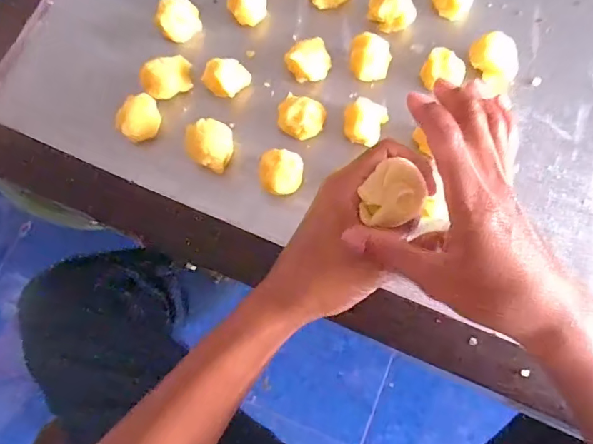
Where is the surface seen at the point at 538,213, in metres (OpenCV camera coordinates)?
(0.179, -0.006, 0.338)

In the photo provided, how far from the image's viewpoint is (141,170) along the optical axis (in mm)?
380

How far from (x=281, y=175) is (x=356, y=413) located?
804 mm

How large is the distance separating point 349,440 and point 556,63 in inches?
33.72

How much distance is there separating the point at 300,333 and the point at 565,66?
0.812 metres

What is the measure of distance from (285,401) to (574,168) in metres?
0.838

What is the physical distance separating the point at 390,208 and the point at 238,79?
7.14 inches

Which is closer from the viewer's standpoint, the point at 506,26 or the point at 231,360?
the point at 231,360

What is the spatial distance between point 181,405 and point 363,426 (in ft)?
2.581

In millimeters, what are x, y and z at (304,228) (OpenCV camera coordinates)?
(5, 4, 287)

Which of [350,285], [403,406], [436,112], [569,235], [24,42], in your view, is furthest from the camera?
[403,406]

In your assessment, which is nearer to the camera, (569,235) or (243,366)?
(243,366)

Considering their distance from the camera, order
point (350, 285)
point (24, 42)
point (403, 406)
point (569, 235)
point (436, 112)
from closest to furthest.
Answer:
point (436, 112) < point (350, 285) < point (569, 235) < point (24, 42) < point (403, 406)

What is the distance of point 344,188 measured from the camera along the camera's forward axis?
277 mm

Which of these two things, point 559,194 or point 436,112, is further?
point 559,194

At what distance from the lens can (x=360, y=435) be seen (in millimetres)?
983

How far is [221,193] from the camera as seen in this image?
0.370m

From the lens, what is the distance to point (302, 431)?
3.305 feet

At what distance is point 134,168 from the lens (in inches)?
15.05

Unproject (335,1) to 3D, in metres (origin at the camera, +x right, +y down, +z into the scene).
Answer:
(0.033, -0.183, 0.391)

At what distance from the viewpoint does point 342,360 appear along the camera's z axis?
1.030 meters

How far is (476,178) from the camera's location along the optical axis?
8.50 inches

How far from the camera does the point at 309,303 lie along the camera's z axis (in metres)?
0.279
